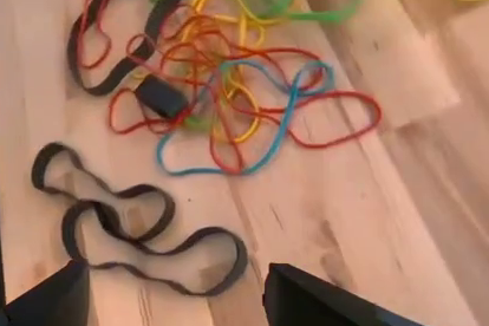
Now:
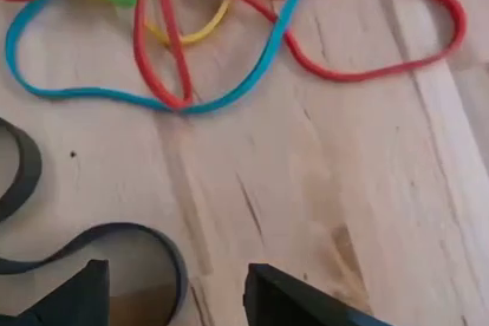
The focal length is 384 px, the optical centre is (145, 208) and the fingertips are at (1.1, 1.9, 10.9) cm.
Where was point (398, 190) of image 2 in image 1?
[354, 200]
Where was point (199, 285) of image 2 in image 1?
[253, 257]
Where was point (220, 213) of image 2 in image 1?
[261, 221]
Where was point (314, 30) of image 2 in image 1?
[303, 124]
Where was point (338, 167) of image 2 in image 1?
[320, 192]
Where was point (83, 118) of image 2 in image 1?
[193, 183]
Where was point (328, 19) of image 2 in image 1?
[310, 118]
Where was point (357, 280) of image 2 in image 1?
[335, 246]
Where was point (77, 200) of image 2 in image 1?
[191, 221]
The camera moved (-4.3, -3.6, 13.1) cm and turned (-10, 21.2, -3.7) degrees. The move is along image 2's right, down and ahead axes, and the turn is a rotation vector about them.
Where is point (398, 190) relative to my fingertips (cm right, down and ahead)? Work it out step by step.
Match in image 1: (354, 200)
Lens distortion: small
Corrected for the turn = (354, 200) rotated by (10, -21.2, 3.7) degrees = (198, 144)
Parallax in x = 198 - 398 = -200 px
Pixels from centre = 198 - 145 = 53 px
Depth = (focal length * move right - pixels from centre * move ahead) / parallax = (384 * (-4.3) - 53 * 13.1) / (-200) = (-1651.2 - 694.3) / (-200) = -2345.5 / (-200) = 11.7 cm
Right of the camera = (x - centre x) * depth / focal length = (398 - 145) * 11.7 / 384 = 7.7 cm
Down from the camera = (y - centre y) * depth / focal length = (190 - 208) * 11.7 / 384 = -0.5 cm
Offset = (right, down, depth) - fingertips = (7.7, -0.5, 11.7) - (1.1, 1.9, 10.9) = (6.6, -2.4, 0.8) cm
Between the fingers? no
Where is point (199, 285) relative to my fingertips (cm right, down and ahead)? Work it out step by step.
Match in image 1: (253, 257)
Lens distortion: small
Corrected for the turn = (253, 257) rotated by (10, -21.2, 3.7) degrees = (106, 191)
Parallax in y = 191 - 285 = -94 px
Pixels from centre = 191 - 208 = -17 px
Depth = (focal length * move down - pixels from centre * move ahead) / parallax = (384 * (-3.6) - (-17) * 13.1) / (-94) = (-1382.4 - (-222.7)) / (-94) = -1159.7 / (-94) = 12.3 cm
Right of the camera = (x - centre x) * depth / focal length = (199 - 145) * 12.3 / 384 = 1.7 cm
Down from the camera = (y - centre y) * depth / focal length = (285 - 208) * 12.3 / 384 = 2.5 cm
Offset = (right, down, depth) - fingertips = (1.7, 2.5, 12.3) - (1.1, 1.9, 10.9) = (0.6, 0.6, 1.4) cm
Between the fingers? maybe
